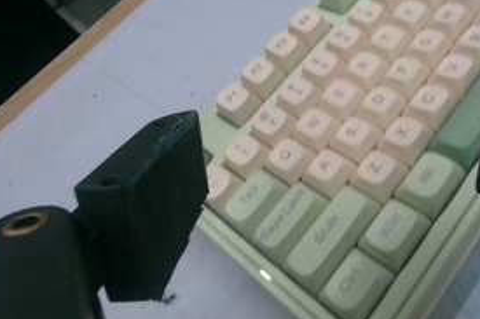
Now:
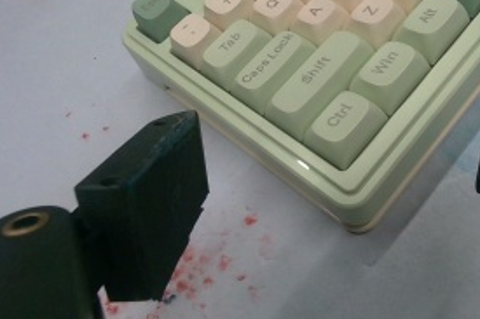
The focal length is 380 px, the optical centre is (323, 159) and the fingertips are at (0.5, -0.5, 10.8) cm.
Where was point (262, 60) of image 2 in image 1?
[278, 214]
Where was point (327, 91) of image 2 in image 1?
[338, 250]
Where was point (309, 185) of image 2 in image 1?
out of view
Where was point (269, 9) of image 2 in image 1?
[283, 161]
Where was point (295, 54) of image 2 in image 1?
[309, 210]
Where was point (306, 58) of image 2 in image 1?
[318, 214]
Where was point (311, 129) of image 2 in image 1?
[325, 292]
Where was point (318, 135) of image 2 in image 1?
[331, 300]
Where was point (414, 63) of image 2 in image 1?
[416, 226]
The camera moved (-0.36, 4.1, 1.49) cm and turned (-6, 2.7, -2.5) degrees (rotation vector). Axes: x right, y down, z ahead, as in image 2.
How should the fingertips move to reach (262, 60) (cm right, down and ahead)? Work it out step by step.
Match in image 1: (278, 214)
Lens distortion: small
Without the rotation = (278, 214) rotated by (6, -2.7, 2.5) degrees = (259, 172)
Shift in y = 172 - 60 = 112 px
Pixels from centre = 172 - 159 = 13 px
Depth = (focal length * move down - pixels from centre * move ahead) / shift = (380 * 4.1 - 13 * 1.49) / 112 = (1558 - 19.37) / 112 = 1538.63 / 112 = 13.7 cm
Right of the camera = (x - centre x) * depth / focal length = (262 - 323) * 13.7 / 380 = -2.2 cm
Down from the camera = (y - centre y) * depth / focal length = (60 - 159) * 13.7 / 380 = -3.6 cm
From the fingertips = (right, down, depth) - fingertips = (-2.2, -3.6, 13.7) - (0.5, -0.5, 10.8) = (-2.7, -3.1, 2.9) cm
If I closed now, would that point be between the fingertips? no
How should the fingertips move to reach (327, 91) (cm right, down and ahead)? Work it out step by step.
Match in image 1: (338, 250)
Lens distortion: small
Without the rotation = (338, 250) rotated by (6, -2.7, 2.5) degrees = (317, 209)
Shift in y = 209 - 91 = 118 px
Pixels from centre = 209 - 159 = 50 px
Depth = (focal length * move down - pixels from centre * move ahead) / shift = (380 * 4.1 - 50 * 1.49) / 118 = (1558 - 74.5) / 118 = 1483.5 / 118 = 12.6 cm
Right of the camera = (x - centre x) * depth / focal length = (327 - 323) * 12.6 / 380 = 0.1 cm
Down from the camera = (y - centre y) * depth / focal length = (91 - 159) * 12.6 / 380 = -2.3 cm
From the fingertips = (right, down, depth) - fingertips = (0.1, -2.3, 12.6) - (0.5, -0.5, 10.8) = (-0.4, -1.8, 1.8) cm
If I closed now, would that point be between the fingertips? no
